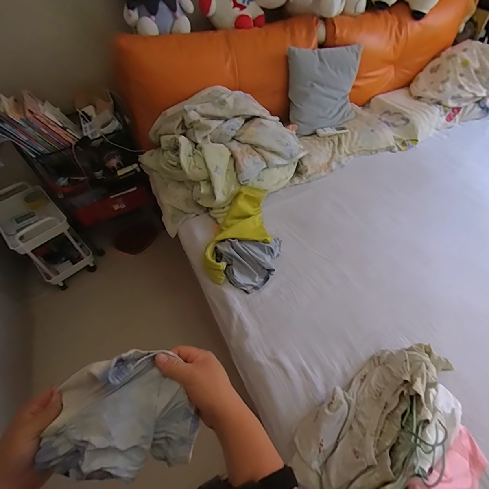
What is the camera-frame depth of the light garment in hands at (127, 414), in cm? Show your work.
Opposite edges: (41, 434), (197, 433)
Physical size across the line of sight ~ 19.5 cm
Apparent size = sqrt((197 - 41)**2 + (434 - 433)**2) = 156 px
Focal length ~ 300 px
Depth = focal length * physical size / apparent size = 300 * 19.5 / 156 = 37.5 cm
